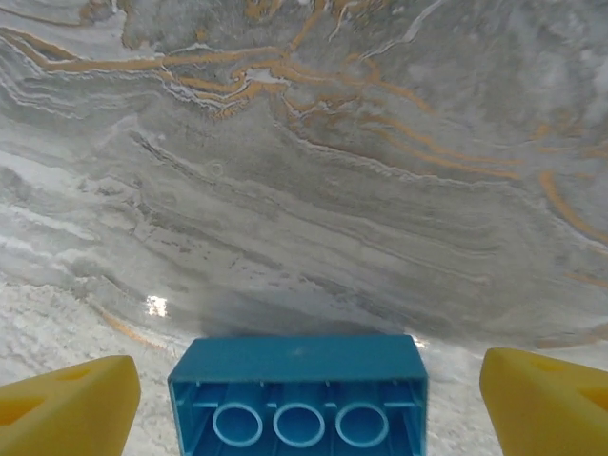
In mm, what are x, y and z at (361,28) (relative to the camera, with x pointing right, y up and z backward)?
(14, 50, -92)

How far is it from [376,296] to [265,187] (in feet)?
0.147

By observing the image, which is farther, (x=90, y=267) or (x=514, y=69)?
(x=90, y=267)

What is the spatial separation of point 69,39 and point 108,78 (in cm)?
1.4

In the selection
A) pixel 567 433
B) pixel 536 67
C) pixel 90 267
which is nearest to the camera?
pixel 567 433

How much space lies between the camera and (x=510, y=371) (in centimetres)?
8.1

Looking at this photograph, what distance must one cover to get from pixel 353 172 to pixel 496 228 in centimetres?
4.2

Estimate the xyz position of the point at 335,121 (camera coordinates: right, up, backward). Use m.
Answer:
(0.008, 0.028, -0.098)

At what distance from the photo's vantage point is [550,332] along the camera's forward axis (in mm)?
107

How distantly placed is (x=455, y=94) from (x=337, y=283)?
0.059 metres

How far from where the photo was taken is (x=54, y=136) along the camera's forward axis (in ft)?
0.341

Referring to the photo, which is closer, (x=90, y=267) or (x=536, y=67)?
(x=536, y=67)

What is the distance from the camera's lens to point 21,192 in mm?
108

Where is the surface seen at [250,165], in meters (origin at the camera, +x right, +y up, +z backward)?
(-0.015, 0.017, -0.102)

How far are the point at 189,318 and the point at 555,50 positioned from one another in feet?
0.401

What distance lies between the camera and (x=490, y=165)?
9.7cm

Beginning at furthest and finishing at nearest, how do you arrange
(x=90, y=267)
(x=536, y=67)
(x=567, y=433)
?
(x=90, y=267), (x=536, y=67), (x=567, y=433)

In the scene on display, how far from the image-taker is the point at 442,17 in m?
0.090

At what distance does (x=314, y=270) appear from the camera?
10.7 cm

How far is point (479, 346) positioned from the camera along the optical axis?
0.109 metres

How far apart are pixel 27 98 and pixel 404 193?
10.7cm

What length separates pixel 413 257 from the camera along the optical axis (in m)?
0.104
